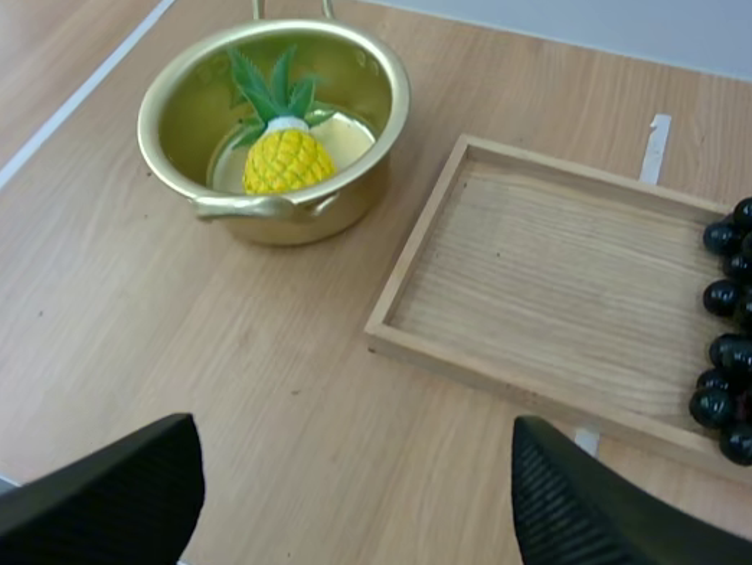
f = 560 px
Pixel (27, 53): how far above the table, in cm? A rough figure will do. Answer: 0 cm
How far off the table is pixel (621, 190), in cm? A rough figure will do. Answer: 2 cm
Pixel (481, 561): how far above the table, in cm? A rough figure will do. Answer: 0 cm
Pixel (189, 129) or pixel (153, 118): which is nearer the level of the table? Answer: Pixel (189, 129)
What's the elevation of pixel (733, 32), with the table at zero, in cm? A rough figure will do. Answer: 4 cm
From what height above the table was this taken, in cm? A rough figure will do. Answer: 30 cm
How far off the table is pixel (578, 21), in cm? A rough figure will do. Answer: 2 cm
